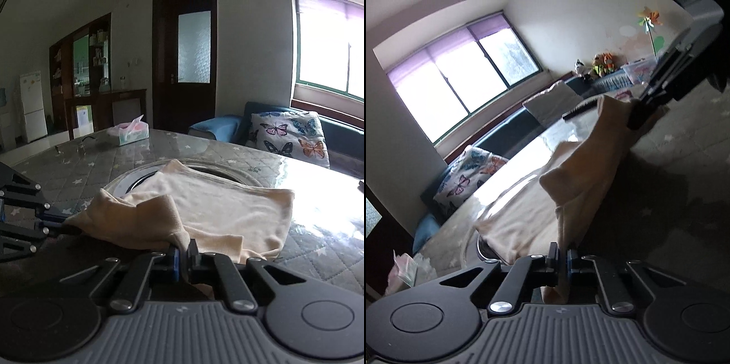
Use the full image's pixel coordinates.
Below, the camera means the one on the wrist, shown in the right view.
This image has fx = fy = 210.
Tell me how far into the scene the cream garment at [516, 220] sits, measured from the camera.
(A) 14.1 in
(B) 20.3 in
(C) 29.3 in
A
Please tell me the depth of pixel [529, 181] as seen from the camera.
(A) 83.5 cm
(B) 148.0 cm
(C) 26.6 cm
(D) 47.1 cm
D
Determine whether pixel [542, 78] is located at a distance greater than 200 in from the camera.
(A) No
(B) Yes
A
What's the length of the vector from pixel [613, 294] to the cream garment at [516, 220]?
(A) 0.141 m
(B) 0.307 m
B
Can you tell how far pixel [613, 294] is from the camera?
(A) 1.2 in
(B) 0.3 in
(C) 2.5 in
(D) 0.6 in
C
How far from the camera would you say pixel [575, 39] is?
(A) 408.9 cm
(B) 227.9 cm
B
